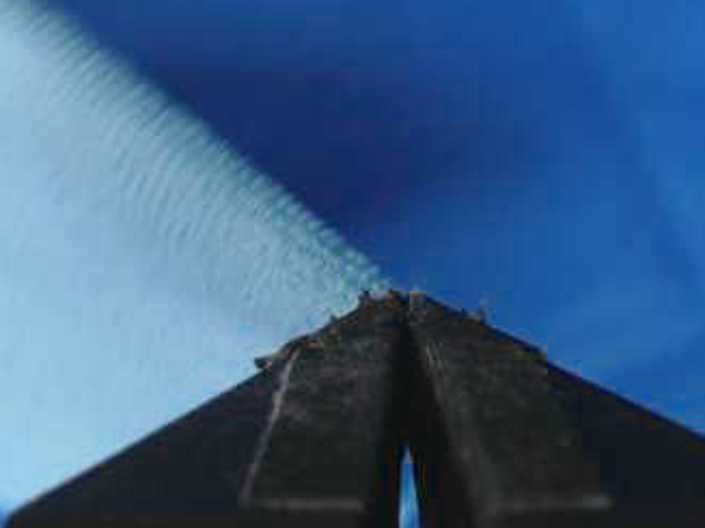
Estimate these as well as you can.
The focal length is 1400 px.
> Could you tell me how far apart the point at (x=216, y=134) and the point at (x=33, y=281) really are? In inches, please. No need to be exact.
2 inches
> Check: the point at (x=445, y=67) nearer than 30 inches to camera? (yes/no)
yes
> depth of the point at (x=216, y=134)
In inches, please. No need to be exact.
12 inches
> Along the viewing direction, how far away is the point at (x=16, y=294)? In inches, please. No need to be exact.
11 inches
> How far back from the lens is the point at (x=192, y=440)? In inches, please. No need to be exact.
4 inches
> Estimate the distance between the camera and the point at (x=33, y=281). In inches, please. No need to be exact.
11 inches
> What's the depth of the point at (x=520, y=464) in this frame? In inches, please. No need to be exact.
4 inches
